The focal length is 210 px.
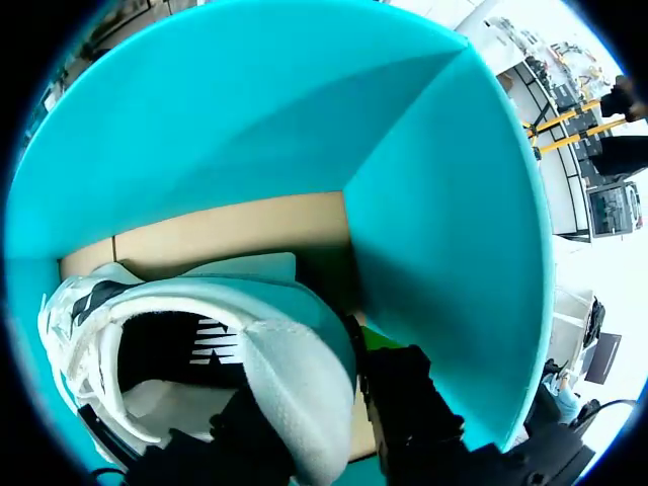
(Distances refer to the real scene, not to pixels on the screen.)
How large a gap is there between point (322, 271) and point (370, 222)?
5.2cm

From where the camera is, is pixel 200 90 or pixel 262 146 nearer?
pixel 200 90

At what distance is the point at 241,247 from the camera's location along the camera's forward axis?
138 mm

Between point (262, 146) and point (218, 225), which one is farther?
point (218, 225)

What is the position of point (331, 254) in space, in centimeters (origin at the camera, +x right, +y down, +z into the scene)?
(-0.5, 0.4, 15.4)

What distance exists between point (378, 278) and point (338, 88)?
0.343ft

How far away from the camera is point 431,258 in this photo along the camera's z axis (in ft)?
0.26

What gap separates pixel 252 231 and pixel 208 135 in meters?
0.09

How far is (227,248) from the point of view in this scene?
0.443 feet

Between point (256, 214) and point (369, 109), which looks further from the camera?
point (256, 214)

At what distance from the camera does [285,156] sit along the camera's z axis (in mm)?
91

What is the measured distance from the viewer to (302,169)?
0.11m

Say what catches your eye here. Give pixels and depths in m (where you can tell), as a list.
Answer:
- shoe [268,349]
- teal shoebox [446,254]: 0.069 m

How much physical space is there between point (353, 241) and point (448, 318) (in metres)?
0.09

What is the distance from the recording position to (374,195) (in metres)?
0.11

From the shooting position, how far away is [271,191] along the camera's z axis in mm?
132

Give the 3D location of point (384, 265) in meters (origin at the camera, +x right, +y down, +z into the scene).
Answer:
(0.026, 0.009, 0.118)

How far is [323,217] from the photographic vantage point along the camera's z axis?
0.15 meters
